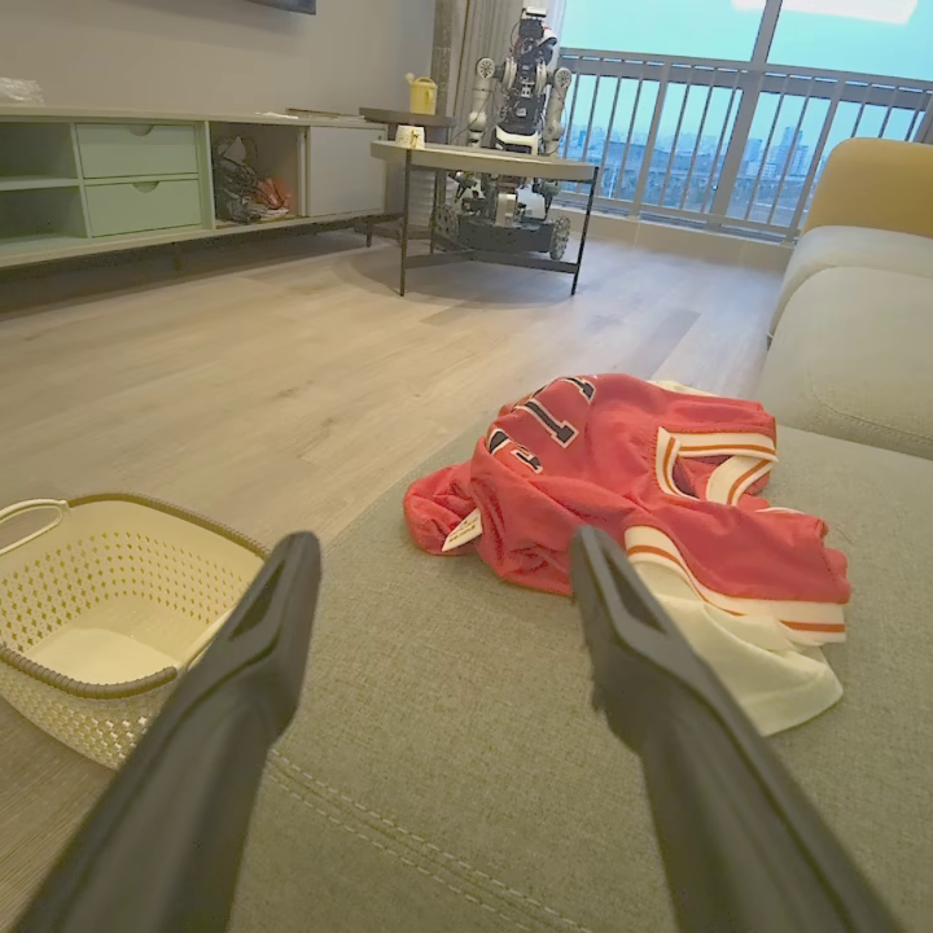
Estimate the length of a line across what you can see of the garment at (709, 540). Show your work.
Real span ≈ 18.8 cm
Edge pixels: (492, 423), (841, 611)
Span in the image = √((841 − 492)² + (611 − 423)²) = 396 px
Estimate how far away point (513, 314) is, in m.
2.18
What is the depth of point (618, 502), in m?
0.29
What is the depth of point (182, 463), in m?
1.14
